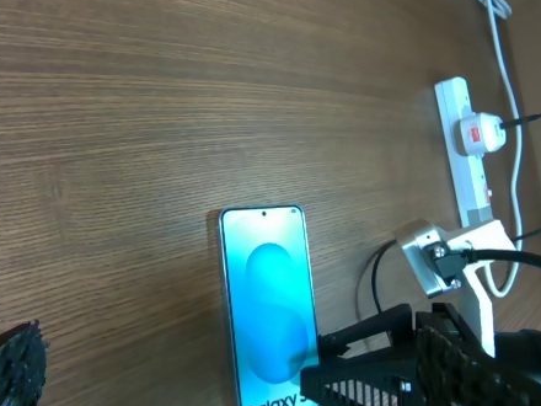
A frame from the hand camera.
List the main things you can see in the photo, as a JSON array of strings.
["smartphone", "white power strip", "white plug", "white cable", "black cables", "black gripper", "wood-grain table"]
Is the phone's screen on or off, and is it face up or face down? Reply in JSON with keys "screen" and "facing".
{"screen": "on", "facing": "up"}
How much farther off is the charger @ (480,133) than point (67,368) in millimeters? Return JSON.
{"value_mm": 307}
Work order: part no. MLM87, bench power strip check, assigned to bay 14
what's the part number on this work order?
The part number is MLM87.
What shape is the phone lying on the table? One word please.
Rectangular
